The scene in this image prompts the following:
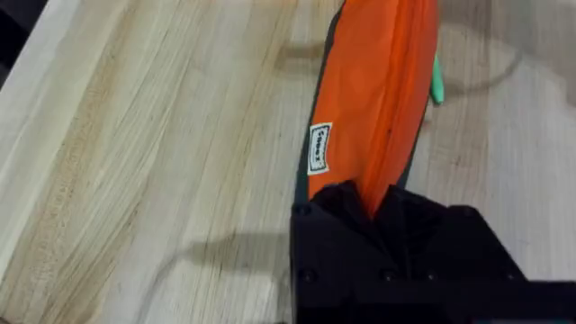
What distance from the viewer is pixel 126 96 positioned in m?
0.309

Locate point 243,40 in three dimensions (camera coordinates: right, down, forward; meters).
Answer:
(-0.041, -0.122, 0.320)

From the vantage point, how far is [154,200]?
0.902 ft

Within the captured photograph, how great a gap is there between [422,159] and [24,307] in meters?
0.336

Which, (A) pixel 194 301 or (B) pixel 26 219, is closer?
(A) pixel 194 301

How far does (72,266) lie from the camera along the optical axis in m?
0.263

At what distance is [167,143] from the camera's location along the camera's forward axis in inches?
11.45

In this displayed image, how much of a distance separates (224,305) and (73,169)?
0.589 ft

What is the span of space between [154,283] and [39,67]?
0.249 metres

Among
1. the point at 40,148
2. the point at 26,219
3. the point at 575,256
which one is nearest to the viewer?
the point at 575,256

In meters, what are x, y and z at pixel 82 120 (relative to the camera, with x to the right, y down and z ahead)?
(-0.189, -0.042, 0.304)

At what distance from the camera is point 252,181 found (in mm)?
274

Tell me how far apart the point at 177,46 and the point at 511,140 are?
1.024 feet

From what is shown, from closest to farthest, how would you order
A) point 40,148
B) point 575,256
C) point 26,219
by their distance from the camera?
point 575,256 < point 26,219 < point 40,148

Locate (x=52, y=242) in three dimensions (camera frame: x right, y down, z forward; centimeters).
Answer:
(-19.2, 6.4, 27.0)

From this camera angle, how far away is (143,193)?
0.278 meters

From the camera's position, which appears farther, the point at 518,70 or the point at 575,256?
the point at 518,70

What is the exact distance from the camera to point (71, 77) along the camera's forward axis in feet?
1.052

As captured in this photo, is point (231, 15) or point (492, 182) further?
point (231, 15)

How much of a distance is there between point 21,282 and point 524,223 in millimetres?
395

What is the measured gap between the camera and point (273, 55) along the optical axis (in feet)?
1.023

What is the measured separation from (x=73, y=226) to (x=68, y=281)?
0.143 ft

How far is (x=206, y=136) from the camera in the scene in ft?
0.952
